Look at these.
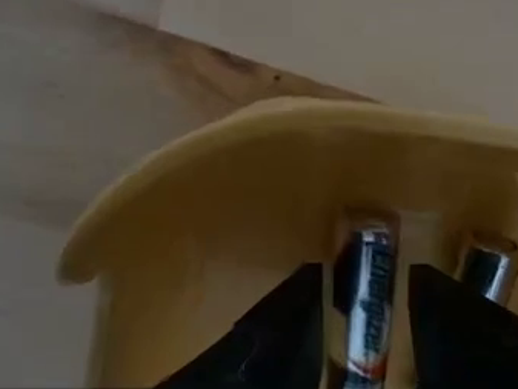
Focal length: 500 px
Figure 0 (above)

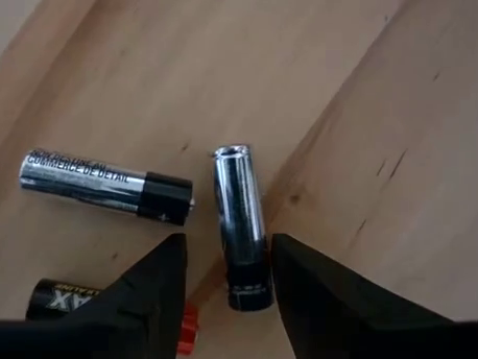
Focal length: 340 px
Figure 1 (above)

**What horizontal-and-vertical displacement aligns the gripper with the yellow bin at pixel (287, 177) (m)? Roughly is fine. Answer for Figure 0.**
left by 0.02 metres / up by 0.02 metres

